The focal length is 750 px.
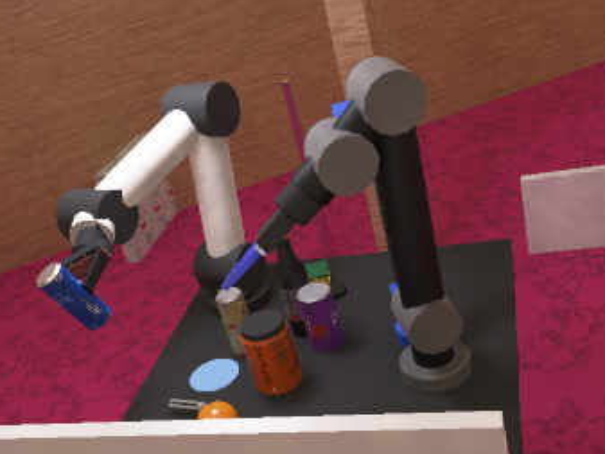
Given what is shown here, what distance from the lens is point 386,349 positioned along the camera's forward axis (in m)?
1.382

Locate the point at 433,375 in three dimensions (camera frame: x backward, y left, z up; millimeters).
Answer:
(-1229, -216, -246)

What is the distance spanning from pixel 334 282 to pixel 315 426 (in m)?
0.995

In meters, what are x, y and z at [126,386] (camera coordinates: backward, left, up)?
(-2.821, 0.679, -0.615)

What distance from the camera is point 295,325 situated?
1.471 metres

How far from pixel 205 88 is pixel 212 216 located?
261 mm

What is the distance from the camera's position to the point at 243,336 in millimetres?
1296

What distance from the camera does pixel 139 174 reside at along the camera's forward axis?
1.447 metres

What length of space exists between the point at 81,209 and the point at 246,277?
374 mm

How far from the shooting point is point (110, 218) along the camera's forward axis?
1415mm

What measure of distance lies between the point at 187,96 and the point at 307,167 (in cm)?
48.3

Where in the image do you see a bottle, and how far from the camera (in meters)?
[291,284], 1.423 meters

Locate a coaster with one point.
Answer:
(214,375)

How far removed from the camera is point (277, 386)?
1.319 meters

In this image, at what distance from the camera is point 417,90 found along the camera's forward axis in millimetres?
1032

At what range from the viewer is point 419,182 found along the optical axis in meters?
1.110

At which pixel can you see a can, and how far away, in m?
(320,316), 1.379 m
